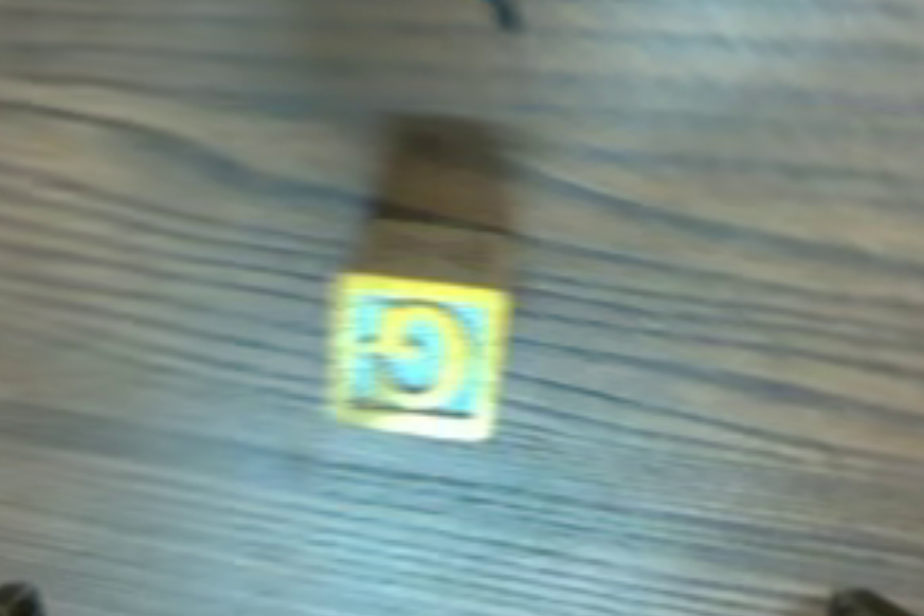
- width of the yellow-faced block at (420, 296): 3.0 cm
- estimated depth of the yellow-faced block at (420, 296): 17.7 cm
